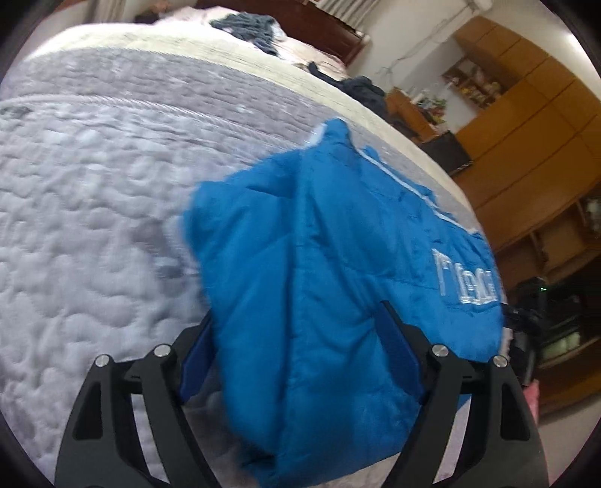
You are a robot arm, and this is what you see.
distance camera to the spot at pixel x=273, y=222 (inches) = 5
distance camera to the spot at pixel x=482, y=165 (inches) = 53
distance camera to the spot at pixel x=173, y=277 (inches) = 5
